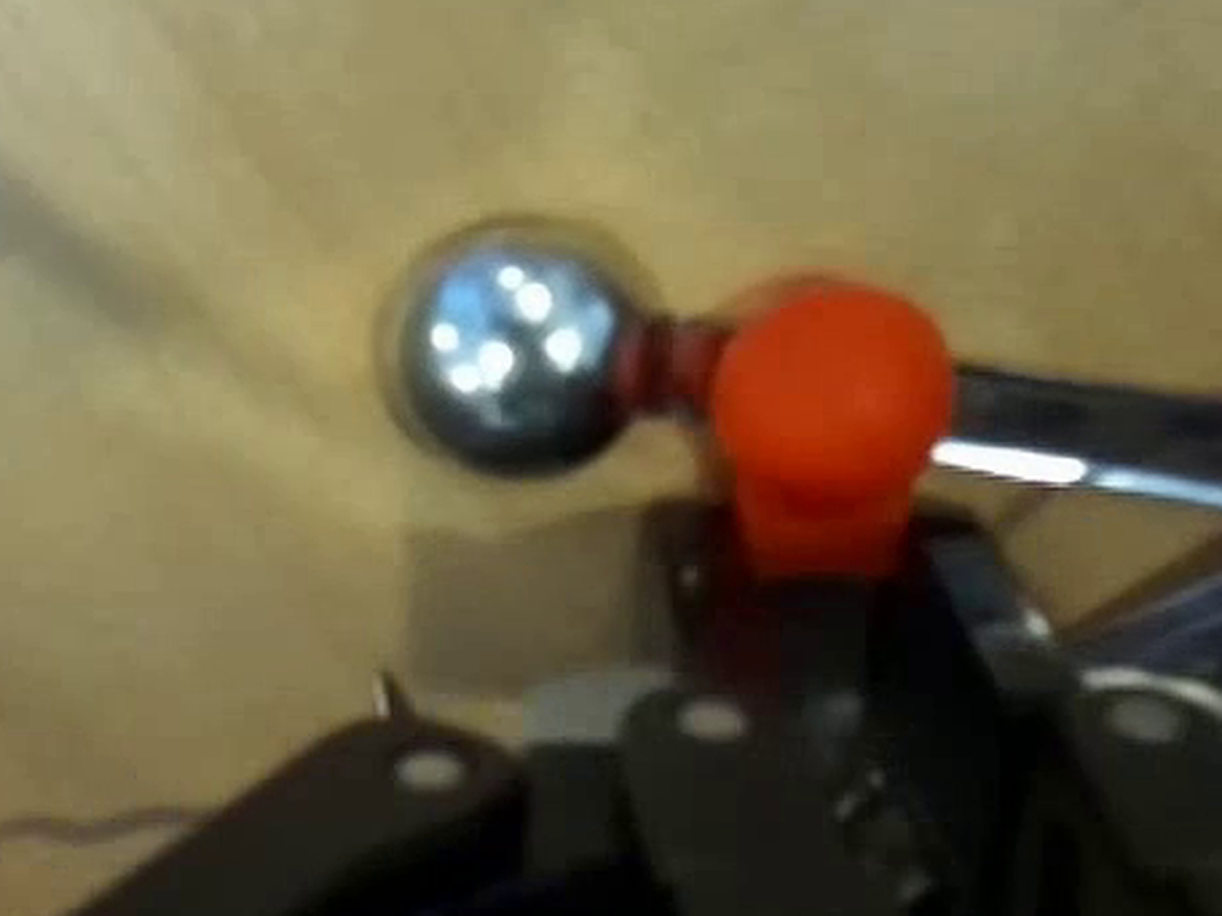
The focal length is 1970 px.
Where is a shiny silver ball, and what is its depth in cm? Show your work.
Position in the image: (513, 303)
Opposite edges: (495, 473), (532, 224)
Apparent size = sqrt((532 - 495)^2 + (473 - 224)^2) = 252 px
True size: about 2.1 cm
Distance = focal length * true size / apparent size = 1970 * 2.1 / 252 = 16.4 cm
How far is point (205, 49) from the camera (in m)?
0.151
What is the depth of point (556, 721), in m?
0.170
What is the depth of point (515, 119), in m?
0.154
